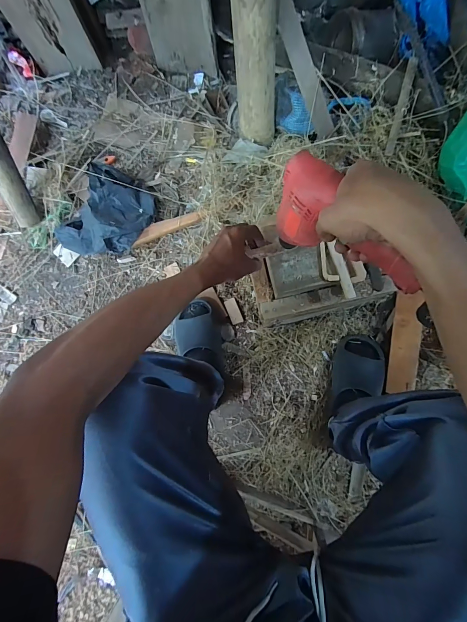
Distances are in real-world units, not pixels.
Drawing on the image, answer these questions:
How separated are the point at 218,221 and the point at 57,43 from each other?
67.3 centimetres

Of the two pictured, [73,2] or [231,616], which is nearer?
[231,616]

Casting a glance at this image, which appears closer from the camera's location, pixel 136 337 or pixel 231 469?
pixel 136 337

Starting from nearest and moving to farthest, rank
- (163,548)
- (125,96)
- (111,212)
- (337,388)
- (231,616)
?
(163,548) < (231,616) < (337,388) < (111,212) < (125,96)

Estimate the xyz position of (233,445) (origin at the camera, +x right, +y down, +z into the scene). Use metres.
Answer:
(0.001, 0.319, 0.713)

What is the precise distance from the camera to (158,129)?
2.689ft

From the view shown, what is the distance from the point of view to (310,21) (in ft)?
2.487

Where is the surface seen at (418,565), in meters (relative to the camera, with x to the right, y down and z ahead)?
(0.166, 0.229, 0.271)

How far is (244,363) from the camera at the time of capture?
29.11 inches

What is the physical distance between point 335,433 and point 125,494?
38.7 cm

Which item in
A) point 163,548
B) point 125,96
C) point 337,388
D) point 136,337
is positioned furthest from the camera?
point 125,96

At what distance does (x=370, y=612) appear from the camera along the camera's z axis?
293mm

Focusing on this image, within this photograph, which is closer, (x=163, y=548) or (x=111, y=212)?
(x=163, y=548)

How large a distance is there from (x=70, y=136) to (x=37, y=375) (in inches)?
34.68

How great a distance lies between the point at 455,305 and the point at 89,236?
755mm

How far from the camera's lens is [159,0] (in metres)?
0.698

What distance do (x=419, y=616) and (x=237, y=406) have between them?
490 millimetres

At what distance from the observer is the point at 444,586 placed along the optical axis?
0.253 meters

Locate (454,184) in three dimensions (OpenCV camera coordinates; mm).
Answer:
(464, -267, 634)

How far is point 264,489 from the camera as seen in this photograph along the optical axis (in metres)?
0.683

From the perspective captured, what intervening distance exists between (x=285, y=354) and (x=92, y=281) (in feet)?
1.716

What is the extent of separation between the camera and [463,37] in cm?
62.4

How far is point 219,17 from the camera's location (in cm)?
76.7
